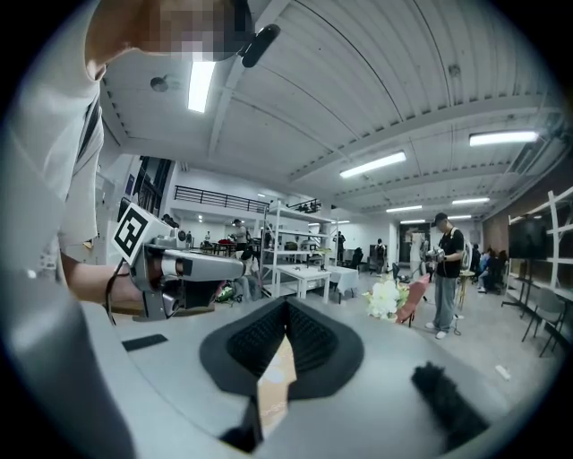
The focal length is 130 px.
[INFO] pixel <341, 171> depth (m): 2.41
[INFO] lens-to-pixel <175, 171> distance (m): 5.48
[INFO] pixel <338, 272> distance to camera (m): 2.71
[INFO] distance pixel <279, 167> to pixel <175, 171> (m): 6.43
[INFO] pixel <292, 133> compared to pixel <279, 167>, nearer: pixel <292, 133>
